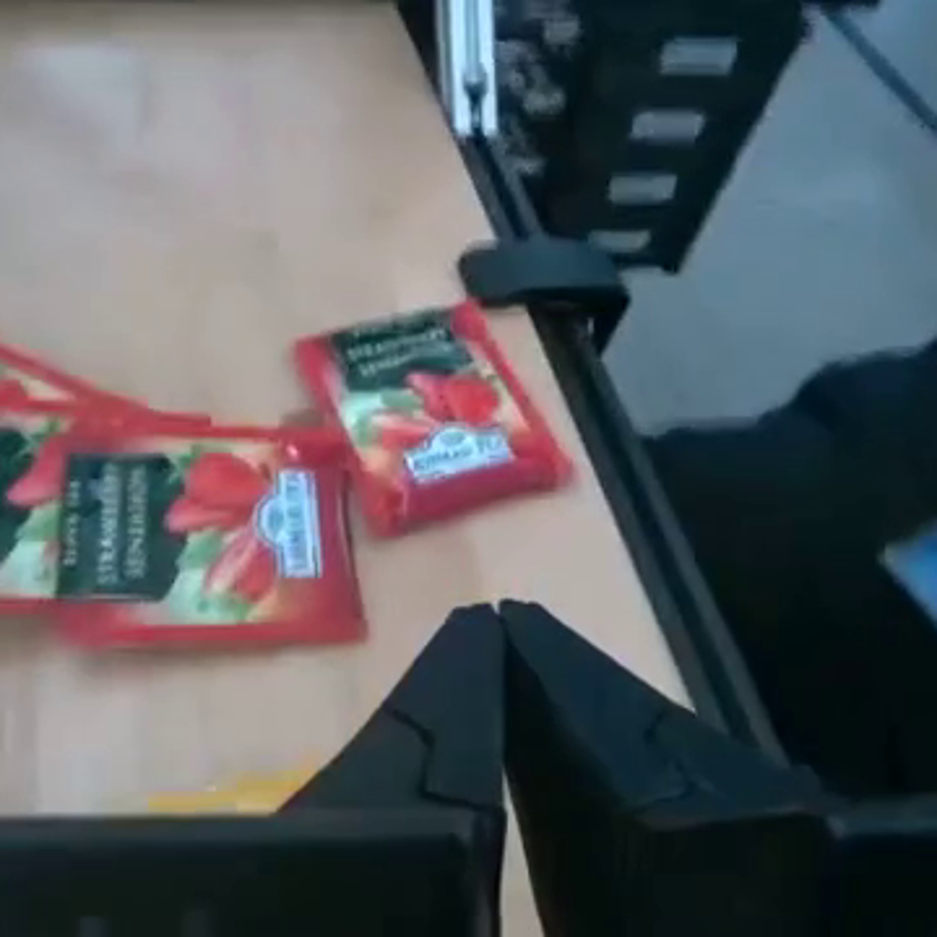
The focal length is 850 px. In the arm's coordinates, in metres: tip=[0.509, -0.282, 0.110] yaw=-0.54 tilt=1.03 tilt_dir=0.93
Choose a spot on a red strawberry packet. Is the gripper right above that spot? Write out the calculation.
Red strawberry packet: pixel (412, 378)
Going straight down, the gripper lands at: (383, 844)
Error right in the picture ≈ 0.005 m
Error up in the picture ≈ 0.134 m
Picture right, in the arm's axes = (cos(yaw), sin(yaw)) = (cos(-0.54), sin(-0.54)) = (0.858, -0.514)
Picture up, in the arm's axes = (-sin(yaw), cos(yaw)) = (0.514, 0.858)
Move = error right · picture right + error up · picture up = 0.005 · (0.858, -0.514) + 0.134 · (0.514, 0.858) = (0.073, 0.112) m
New position = tip + move = (0.509, -0.282) + (0.073, 0.112) = (0.582, -0.170) m
Distance to move = √(0.073² + 0.112²) = 0.134 m
Lined up (within 0.02 m)? 0.134 ≥ 0.02, so no
